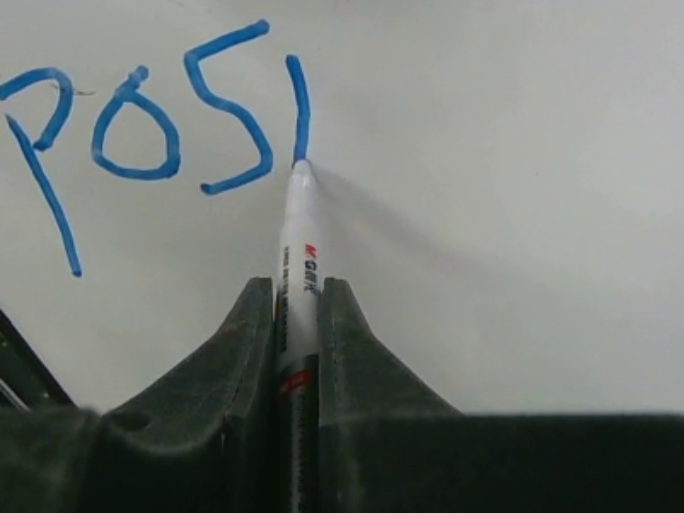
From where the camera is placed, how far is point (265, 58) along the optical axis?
0.542 ft

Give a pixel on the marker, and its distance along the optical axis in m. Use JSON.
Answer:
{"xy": [299, 241], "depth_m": 0.149}

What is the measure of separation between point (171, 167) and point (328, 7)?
0.064 meters

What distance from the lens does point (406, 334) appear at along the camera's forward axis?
22.2cm

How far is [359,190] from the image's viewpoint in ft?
0.616

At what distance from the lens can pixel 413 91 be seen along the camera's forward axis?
0.169m

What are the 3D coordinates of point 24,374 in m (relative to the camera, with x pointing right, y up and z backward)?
(-0.191, -0.070, -0.403)

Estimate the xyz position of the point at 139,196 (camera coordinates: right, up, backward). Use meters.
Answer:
(-0.059, 0.018, -0.194)

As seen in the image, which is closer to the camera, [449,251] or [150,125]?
[150,125]

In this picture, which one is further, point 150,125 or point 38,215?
point 38,215

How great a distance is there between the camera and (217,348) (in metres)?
0.103

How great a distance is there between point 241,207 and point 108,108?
0.046 metres

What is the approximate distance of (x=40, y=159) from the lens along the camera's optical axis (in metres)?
0.187

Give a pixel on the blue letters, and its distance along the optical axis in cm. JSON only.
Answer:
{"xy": [147, 144], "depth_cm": 18.2}

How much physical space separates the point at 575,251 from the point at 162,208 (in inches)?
4.80

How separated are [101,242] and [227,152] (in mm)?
54

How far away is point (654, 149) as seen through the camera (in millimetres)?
176

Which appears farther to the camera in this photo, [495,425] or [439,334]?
[439,334]

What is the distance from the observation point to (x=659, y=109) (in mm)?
170
